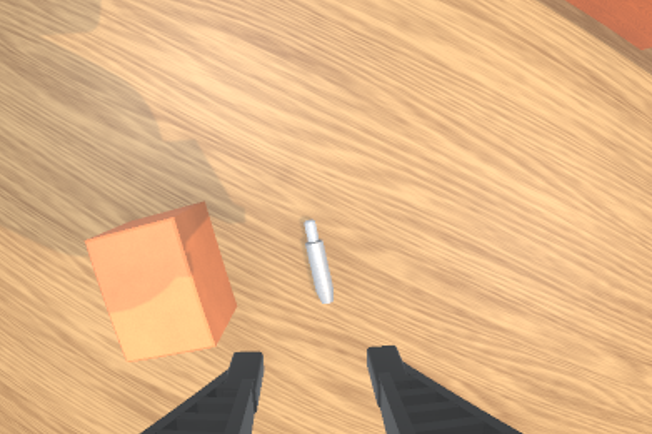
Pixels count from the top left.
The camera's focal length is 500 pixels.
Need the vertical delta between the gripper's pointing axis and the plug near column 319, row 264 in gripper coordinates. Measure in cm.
Up 0.2 centimeters

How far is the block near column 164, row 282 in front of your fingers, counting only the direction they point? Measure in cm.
Around 6.0 centimeters

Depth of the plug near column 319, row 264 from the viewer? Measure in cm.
Around 24.2 centimeters

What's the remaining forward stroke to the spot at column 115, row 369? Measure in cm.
Around 11.9 centimeters

